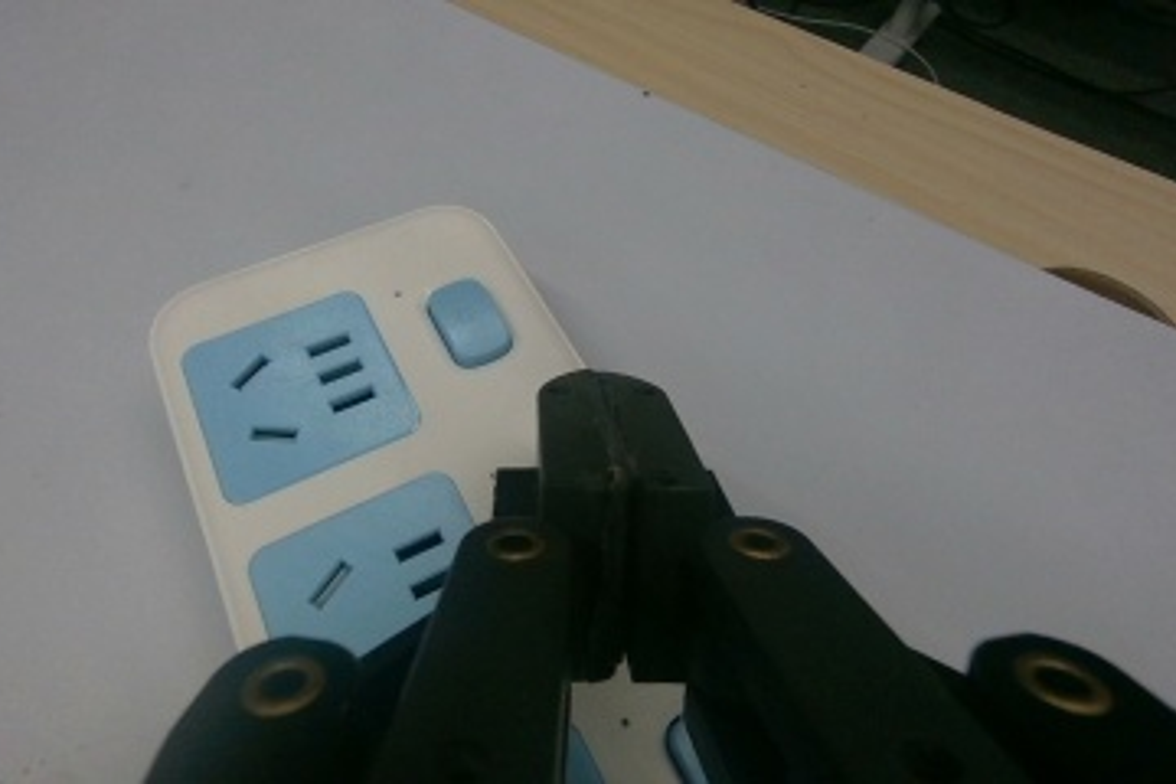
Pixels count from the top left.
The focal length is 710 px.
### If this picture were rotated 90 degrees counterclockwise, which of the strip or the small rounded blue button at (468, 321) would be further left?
The small rounded blue button

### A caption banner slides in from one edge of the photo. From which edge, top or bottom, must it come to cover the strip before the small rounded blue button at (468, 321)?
Bottom

